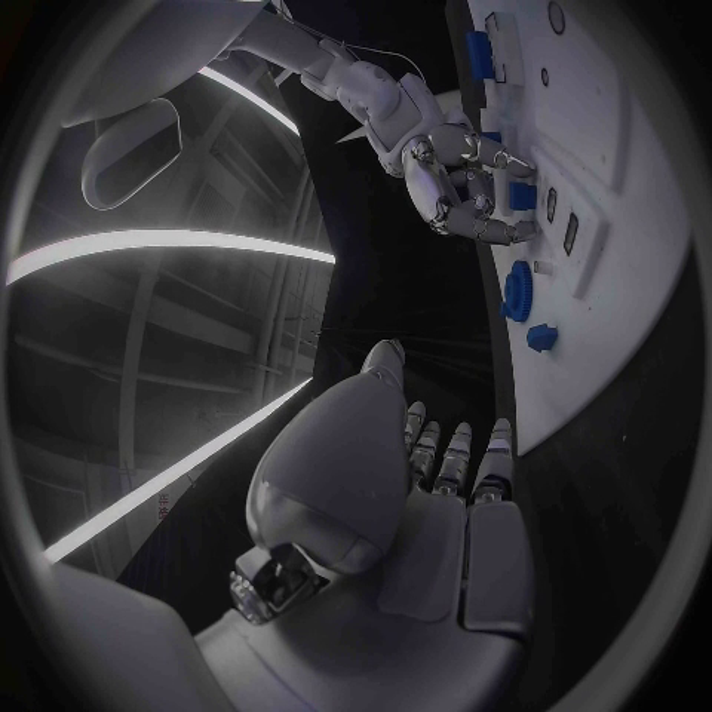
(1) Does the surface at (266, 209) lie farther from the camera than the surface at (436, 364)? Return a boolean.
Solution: true
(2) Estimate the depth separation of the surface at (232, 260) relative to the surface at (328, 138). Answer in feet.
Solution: 3.2ft
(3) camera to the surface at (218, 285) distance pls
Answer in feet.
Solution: 6.4ft
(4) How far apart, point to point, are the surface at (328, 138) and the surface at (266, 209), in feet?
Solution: 6.1ft
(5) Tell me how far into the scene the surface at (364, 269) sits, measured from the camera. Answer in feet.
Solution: 5.2ft
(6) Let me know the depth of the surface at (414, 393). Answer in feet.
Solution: 3.2ft
